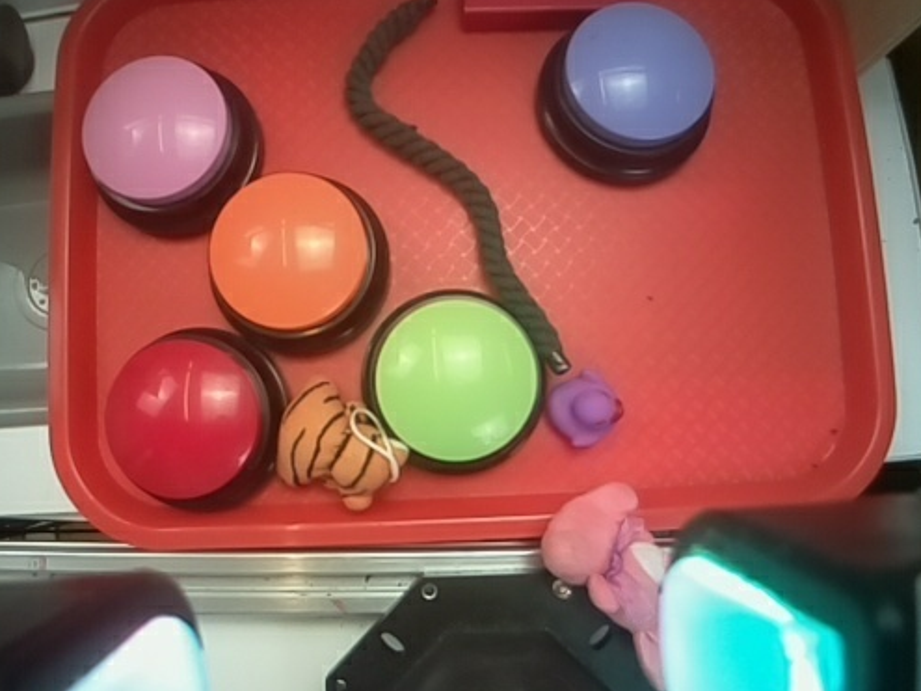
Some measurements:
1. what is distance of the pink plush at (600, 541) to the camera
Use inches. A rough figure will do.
~11 inches
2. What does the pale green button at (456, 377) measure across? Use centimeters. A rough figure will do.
~7 centimeters
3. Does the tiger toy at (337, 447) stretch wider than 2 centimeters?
yes
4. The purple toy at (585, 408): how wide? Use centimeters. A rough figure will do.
~3 centimeters
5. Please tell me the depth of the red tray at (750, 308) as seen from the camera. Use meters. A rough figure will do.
~0.30 meters
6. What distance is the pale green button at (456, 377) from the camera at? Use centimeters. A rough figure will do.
~27 centimeters
